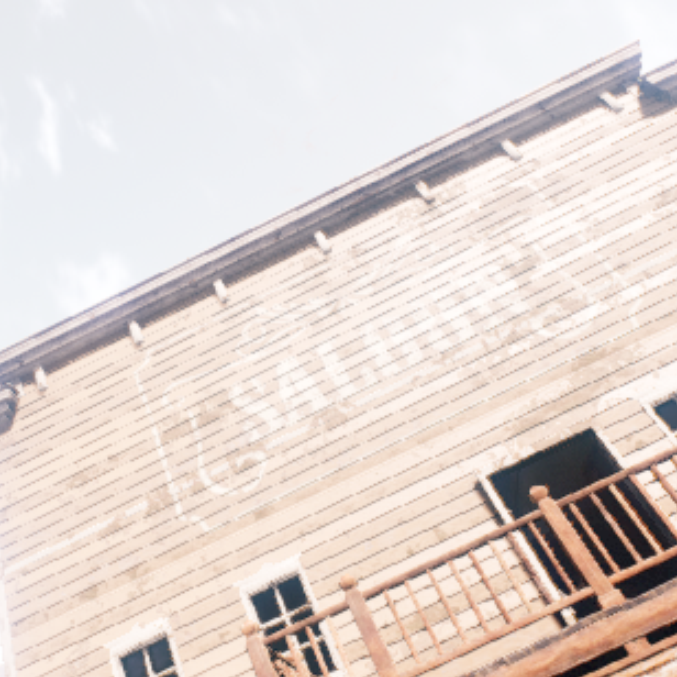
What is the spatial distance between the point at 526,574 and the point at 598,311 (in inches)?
160

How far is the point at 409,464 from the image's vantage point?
10281 millimetres

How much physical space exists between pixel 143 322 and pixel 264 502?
4168 mm

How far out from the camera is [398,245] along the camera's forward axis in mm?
12283

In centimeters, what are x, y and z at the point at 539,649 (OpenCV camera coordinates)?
(153, 244, 592)

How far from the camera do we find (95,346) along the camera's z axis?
1228cm

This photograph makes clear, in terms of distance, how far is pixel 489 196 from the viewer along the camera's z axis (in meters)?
12.5

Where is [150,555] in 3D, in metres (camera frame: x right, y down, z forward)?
(-2.81, 3.19, 10.17)

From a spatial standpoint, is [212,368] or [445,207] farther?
[445,207]

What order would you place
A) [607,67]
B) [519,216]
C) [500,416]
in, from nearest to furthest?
1. [500,416]
2. [519,216]
3. [607,67]

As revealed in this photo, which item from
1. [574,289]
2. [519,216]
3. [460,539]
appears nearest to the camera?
[460,539]

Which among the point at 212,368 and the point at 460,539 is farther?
the point at 212,368

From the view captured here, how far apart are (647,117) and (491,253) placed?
3768 mm

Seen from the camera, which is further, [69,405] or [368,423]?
[69,405]

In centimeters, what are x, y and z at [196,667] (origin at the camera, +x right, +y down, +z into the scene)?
(-193, 436, 932)

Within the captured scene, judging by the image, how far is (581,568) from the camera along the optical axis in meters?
6.32

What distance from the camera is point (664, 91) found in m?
12.7

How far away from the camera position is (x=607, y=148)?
12.6 meters

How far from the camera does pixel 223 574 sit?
9.89 metres

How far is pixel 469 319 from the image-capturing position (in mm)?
11339

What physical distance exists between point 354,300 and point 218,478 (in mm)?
3677

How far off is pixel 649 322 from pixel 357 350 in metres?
4.18

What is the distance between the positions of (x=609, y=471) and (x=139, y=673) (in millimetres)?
9783
